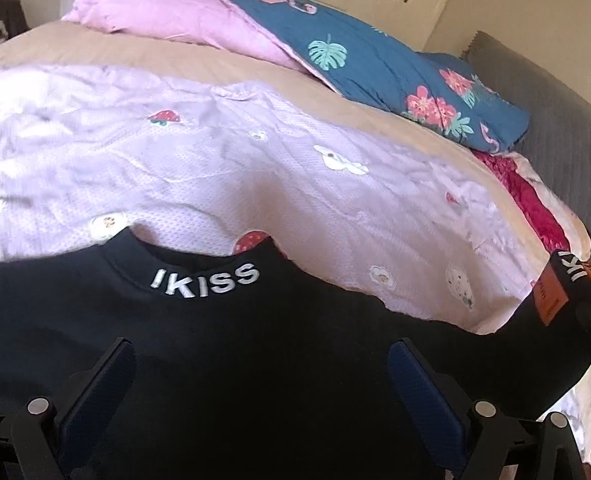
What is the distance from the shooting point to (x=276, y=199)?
1.212ft

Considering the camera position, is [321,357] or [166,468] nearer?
[166,468]

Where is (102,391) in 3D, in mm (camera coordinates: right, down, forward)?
(-58, 46, 72)

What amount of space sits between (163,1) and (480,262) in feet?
3.605

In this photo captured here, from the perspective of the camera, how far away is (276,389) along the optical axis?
20.9 centimetres

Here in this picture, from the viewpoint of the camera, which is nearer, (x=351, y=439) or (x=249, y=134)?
(x=351, y=439)

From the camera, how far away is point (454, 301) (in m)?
0.373

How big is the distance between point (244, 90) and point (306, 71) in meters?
0.409

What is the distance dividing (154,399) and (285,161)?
35.1 centimetres

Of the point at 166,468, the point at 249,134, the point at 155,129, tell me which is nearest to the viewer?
the point at 166,468

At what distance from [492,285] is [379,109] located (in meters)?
0.640

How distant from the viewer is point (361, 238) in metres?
0.385

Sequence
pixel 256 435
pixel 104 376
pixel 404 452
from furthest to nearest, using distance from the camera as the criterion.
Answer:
pixel 404 452, pixel 256 435, pixel 104 376

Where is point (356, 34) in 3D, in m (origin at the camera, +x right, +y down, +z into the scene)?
(0.203, -0.627, 0.778)

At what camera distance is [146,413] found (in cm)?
16.3

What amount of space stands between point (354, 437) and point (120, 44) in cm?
99.2

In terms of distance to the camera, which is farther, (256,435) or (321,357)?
(321,357)

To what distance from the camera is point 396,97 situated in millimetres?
845

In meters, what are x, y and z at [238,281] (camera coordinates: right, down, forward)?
(-0.050, 0.036, 0.266)

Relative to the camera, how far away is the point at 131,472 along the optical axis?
131 mm

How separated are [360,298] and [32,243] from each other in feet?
1.059

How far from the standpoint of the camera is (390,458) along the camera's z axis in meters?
0.194

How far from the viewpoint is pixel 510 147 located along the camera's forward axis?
1053mm
